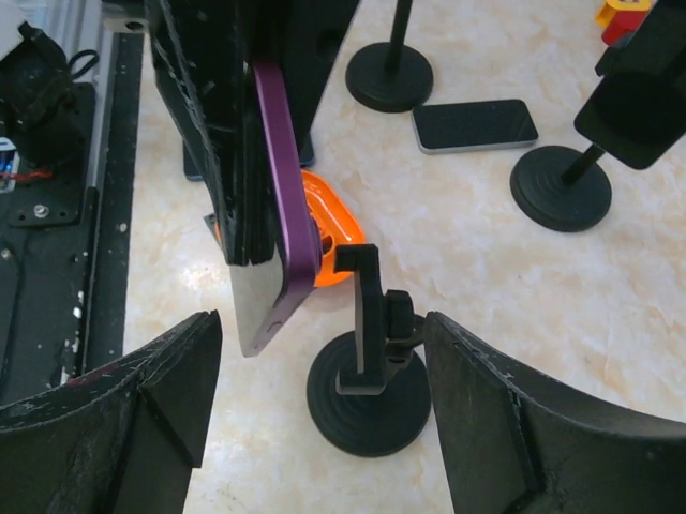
(1) Please report the distance between the lens and the surface at column 83, row 311.
Solution: 43.8 centimeters.
(2) Could you tell me how far apart the surface at column 534, row 344 and the surface at column 477, row 459 really are?
Solution: 39.6 centimeters.
(3) Along the viewing direction, how far away is the surface at column 3, row 43?
Solution: 37.3 centimeters.
(4) What's the depth of the surface at column 416, row 28 in this frame?
Solution: 65.1 centimeters.
(5) Depth to the surface at column 534, row 344, please.
Solution: 45.5 centimeters.
(6) How far does the surface at column 477, row 459 lie from the point of view of this shot?
Solution: 9.5 centimeters.
(7) whats closer to the camera the surface at column 16, row 116 or the surface at column 89, row 77
Solution: The surface at column 16, row 116.
